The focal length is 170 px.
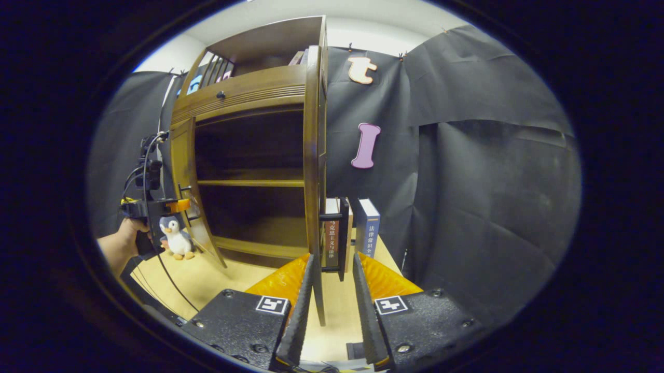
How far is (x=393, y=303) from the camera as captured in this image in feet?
0.193

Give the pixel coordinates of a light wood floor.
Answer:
(208,280)

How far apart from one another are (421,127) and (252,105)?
957 millimetres

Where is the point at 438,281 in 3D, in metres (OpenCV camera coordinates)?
(0.555, 0.544, 0.615)

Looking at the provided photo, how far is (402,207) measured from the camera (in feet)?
3.655

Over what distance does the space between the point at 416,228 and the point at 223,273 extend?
3.770 ft

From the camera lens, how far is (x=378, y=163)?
1.059m

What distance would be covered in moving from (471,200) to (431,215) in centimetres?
37.9

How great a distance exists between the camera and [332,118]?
97.3 cm

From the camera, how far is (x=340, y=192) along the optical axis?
1.130 metres

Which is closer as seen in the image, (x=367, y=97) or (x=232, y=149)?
(x=232, y=149)

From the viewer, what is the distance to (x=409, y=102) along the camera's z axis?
917 mm

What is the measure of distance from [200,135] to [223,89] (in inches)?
12.55

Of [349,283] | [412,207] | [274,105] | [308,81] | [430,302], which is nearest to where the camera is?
[430,302]

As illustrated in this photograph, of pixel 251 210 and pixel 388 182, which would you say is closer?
pixel 251 210

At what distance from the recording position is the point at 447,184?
2.107 ft

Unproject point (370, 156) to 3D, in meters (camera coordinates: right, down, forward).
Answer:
(0.243, -0.251, 1.045)

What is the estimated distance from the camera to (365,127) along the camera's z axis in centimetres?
98.0
